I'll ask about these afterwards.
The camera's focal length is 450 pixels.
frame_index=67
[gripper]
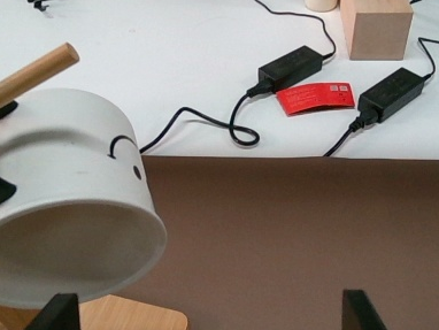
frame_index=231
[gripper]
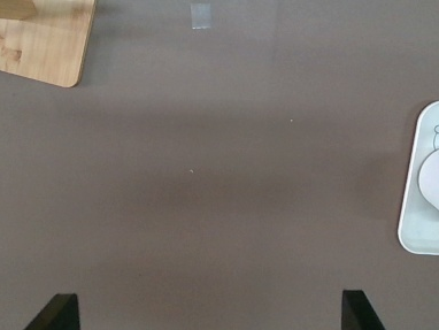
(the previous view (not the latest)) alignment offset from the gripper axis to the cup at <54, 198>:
7cm to the left, 3cm up.
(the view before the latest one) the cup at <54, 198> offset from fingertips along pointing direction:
3cm.
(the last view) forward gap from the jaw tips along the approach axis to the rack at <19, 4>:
33cm.
